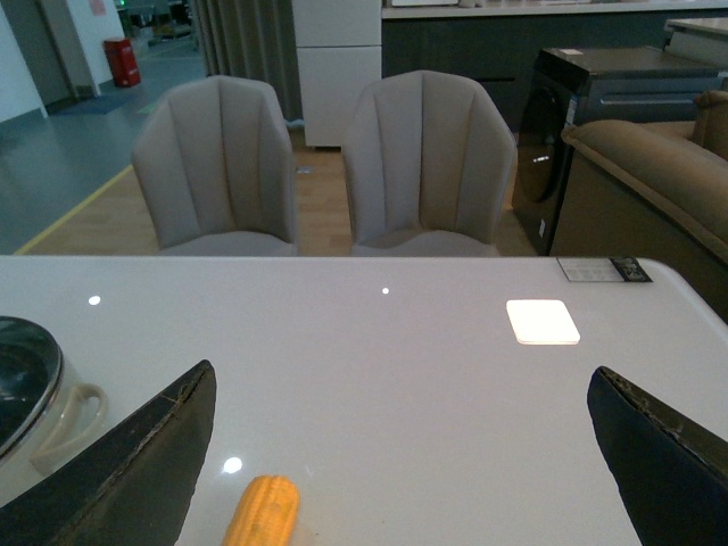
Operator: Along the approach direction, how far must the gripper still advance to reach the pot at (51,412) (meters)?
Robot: Still 0.19 m.
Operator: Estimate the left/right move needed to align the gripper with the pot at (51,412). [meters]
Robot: Just about 0.27 m left.
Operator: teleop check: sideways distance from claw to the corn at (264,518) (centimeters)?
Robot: For the corn at (264,518): 9 cm left.
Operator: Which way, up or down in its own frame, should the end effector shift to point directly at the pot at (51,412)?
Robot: You'd move down.
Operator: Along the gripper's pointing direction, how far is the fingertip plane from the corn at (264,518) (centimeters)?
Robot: 14 cm in the pointing direction.
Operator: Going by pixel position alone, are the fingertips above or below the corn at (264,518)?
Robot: In the picture, the fingertips are above the corn at (264,518).
